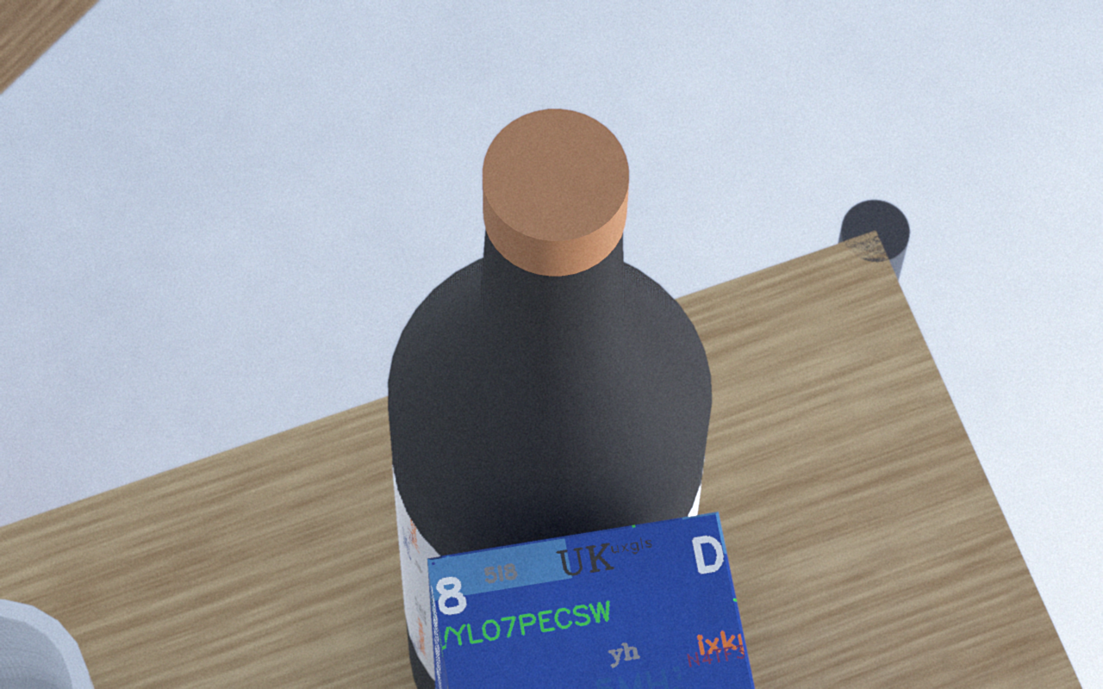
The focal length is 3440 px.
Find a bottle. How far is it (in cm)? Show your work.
Location: (542, 372)
Opposite edges: (388, 407), (710, 379)
Apparent span = √((710 - 388)² + (407 - 379)²) = 323 px
True span ≈ 7.5 cm
Depth = focal length · true span / apparent span = 3440 · 7.5 / 323 = 79.9 cm
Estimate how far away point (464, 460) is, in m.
0.779
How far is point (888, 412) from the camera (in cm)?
100.4
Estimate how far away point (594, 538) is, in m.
0.767
